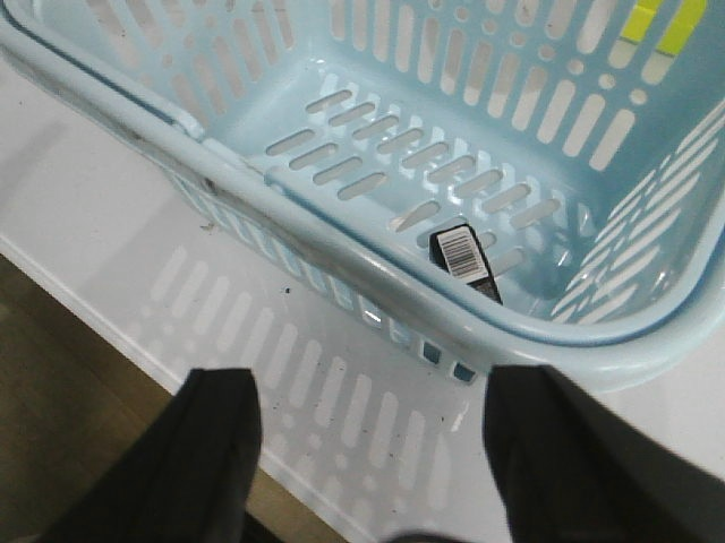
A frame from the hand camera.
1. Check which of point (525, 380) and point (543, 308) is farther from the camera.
Point (543, 308).
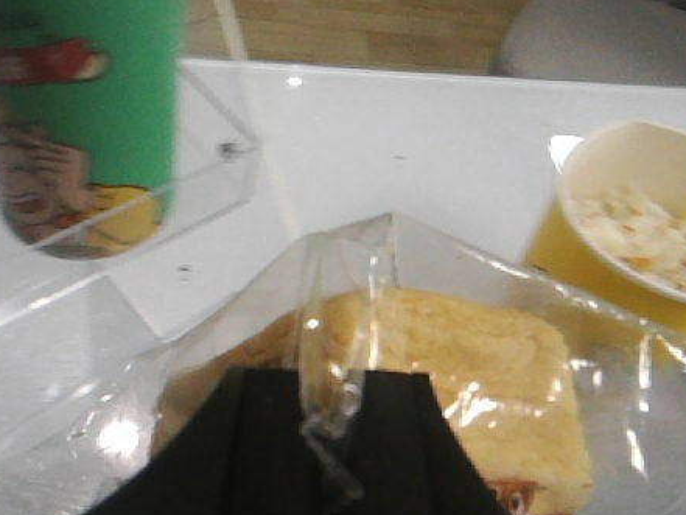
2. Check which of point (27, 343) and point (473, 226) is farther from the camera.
Point (473, 226).
